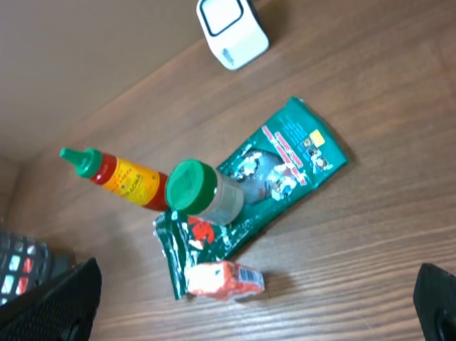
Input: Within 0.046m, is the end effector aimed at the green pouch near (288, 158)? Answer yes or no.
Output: no
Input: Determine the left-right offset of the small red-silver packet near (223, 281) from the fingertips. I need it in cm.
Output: left by 3.5cm
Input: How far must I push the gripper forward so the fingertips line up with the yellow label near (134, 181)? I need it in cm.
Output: 33.2cm
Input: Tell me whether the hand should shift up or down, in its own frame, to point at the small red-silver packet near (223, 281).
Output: down
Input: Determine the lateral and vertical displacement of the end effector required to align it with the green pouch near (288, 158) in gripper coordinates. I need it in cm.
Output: right by 3.7cm / down by 9.8cm
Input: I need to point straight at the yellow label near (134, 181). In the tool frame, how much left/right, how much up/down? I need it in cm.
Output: left by 17.5cm / down by 14.8cm
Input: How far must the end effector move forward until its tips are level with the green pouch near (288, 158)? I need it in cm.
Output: 30.3cm
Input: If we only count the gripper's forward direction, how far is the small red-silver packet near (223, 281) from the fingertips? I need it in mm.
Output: 177mm
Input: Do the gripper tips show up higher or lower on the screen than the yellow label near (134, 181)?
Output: lower
